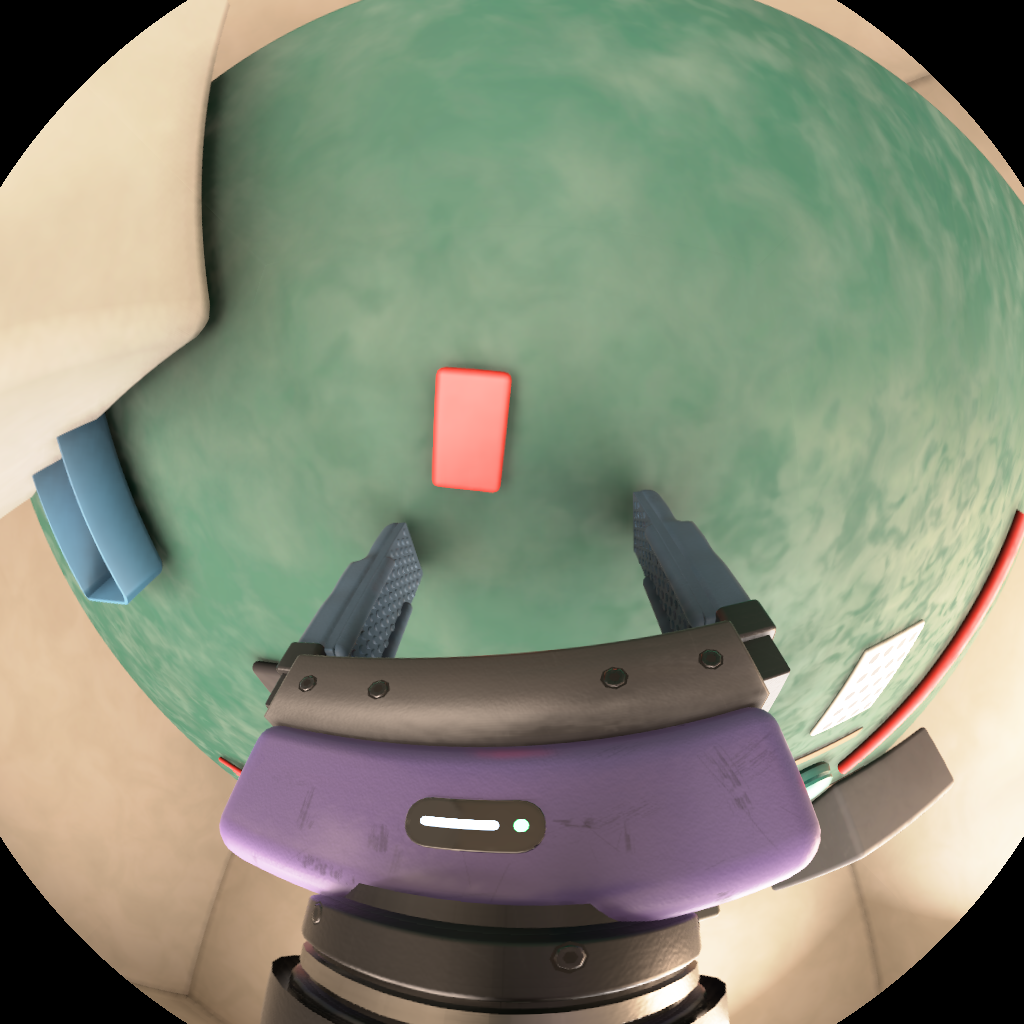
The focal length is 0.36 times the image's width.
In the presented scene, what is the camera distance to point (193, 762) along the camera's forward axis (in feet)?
4.765

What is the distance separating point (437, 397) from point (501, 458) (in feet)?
0.110

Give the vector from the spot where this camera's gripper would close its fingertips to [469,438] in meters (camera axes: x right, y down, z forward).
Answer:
(-0.020, -0.038, -0.018)

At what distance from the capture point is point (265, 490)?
0.157 metres

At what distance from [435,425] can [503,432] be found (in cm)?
2.6

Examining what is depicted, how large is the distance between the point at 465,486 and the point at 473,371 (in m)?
0.045

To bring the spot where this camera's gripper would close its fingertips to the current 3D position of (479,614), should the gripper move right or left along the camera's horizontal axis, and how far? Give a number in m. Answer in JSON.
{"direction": "left", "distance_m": 0.021}

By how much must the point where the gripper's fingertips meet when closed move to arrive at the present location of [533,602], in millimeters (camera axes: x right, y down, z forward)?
(7, 35, 26)

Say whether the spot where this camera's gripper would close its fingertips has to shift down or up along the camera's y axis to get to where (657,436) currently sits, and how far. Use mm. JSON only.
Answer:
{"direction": "up", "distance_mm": 41}

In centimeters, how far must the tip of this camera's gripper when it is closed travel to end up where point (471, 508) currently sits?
2.4

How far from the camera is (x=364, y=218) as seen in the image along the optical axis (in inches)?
4.02

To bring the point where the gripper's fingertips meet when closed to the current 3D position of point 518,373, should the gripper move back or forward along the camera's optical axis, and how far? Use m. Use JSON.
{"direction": "back", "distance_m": 0.023}

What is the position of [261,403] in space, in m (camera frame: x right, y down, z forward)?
(-0.116, -0.050, 0.137)

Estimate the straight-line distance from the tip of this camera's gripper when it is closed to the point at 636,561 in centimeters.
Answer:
5.8

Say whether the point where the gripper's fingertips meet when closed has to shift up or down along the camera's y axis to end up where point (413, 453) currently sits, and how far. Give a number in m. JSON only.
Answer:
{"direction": "up", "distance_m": 0.034}

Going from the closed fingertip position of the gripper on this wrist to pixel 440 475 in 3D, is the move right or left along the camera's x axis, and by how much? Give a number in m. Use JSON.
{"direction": "left", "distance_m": 0.032}

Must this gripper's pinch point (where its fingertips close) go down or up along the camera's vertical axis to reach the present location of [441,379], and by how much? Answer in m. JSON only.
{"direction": "up", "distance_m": 0.058}

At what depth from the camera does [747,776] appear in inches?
1.29

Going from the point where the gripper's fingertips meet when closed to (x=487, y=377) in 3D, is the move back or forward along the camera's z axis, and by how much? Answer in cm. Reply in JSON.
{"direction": "back", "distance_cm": 2.9}

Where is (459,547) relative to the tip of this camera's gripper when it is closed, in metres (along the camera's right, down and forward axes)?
(-0.028, 0.006, 0.013)
